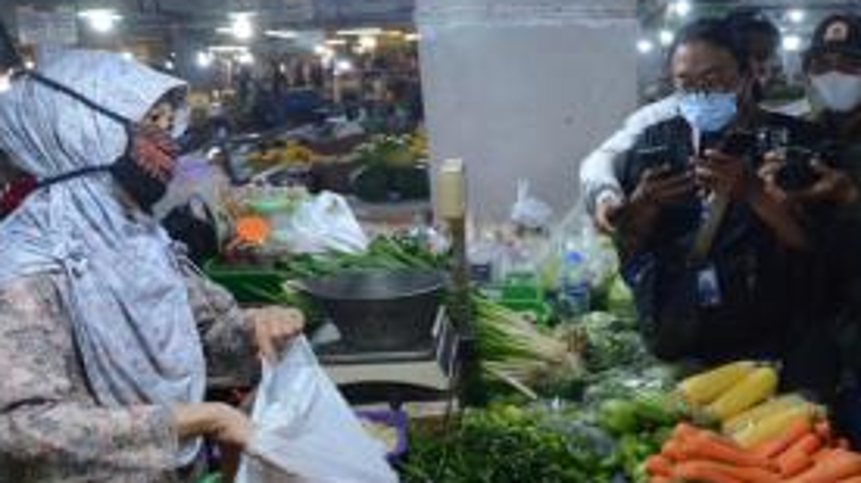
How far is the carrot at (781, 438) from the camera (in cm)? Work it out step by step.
Opposite edges: (758, 454), (815, 419)
True span ≈ 24.9 cm
Span in pixels = √((815 − 758)² + (454 − 419)²) = 67 px
Focal length ≈ 1030 px
Distance = focal length × true span / span in pixels = 1030 × 24.9 / 67 = 382.8 cm
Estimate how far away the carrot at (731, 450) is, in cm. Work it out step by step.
Opposite edges: (684, 441), (768, 464)
True span ≈ 31.3 cm
Span in pixels = √((768 − 684)² + (464 − 441)²) = 87 px
Distance = focal length × true span / span in pixels = 1030 × 31.3 / 87 = 370.6 cm
